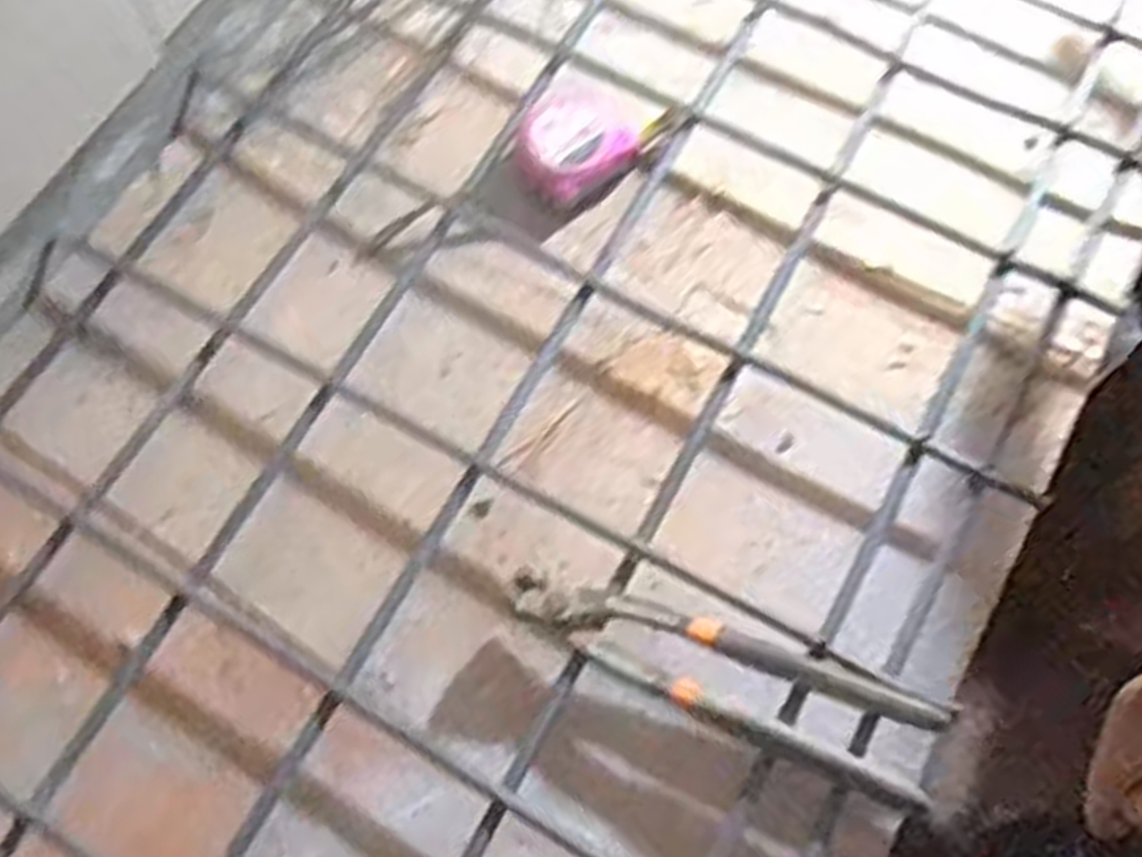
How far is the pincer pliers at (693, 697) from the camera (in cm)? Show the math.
Edges: (515, 580), (925, 806)
Real size across the view: about 23.3 cm
Size in pixels = sqrt((925 - 515)^2 + (806 - 580)^2) = 468 px
Focal length: about 1200 px
Depth = focal length * real size / size in pixels = 1200 * 23.3 / 468 = 59.7 cm
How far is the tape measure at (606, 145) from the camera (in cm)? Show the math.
Edges: (558, 211), (669, 109)
Real size across the view: about 9.6 cm
Size in pixels = sqrt((669 - 558)^2 + (211 - 109)^2) = 151 px
Depth = focal length * real size / size in pixels = 1200 * 9.6 / 151 = 76.3 cm
